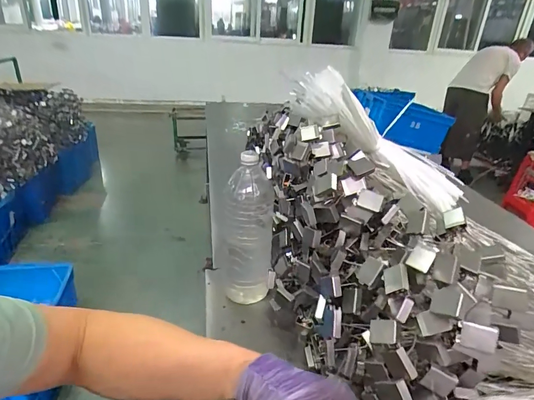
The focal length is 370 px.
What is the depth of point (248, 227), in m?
0.70
